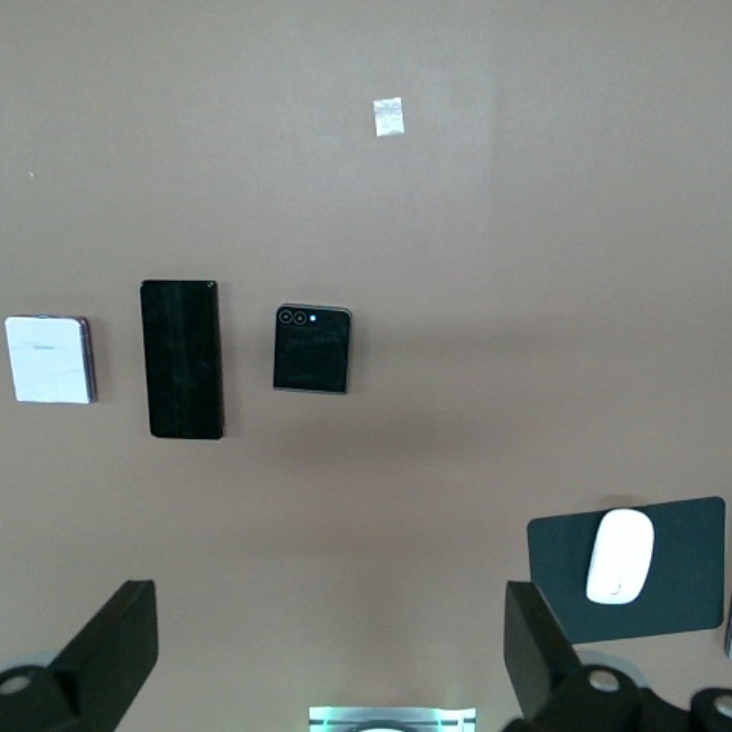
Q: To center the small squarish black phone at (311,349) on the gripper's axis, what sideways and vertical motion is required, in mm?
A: 46 millimeters to the left, 48 millimeters up.
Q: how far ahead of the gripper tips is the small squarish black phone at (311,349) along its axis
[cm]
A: 41.5 centimeters.
